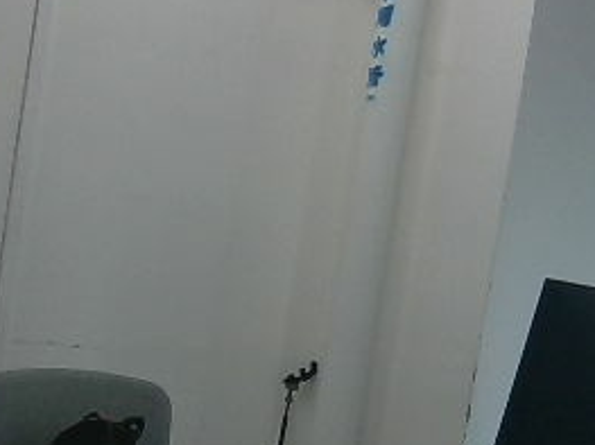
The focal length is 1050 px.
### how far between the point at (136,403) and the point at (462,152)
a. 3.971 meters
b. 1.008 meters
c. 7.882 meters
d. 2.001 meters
b

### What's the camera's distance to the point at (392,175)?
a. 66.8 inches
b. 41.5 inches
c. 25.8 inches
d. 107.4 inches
d

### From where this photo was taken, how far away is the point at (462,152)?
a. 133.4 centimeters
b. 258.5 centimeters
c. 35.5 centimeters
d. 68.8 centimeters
b

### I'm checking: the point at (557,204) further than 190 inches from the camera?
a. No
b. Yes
a

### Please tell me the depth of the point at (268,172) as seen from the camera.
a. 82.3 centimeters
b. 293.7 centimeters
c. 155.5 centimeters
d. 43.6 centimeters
b

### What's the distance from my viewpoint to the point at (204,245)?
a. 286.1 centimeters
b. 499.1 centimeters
a

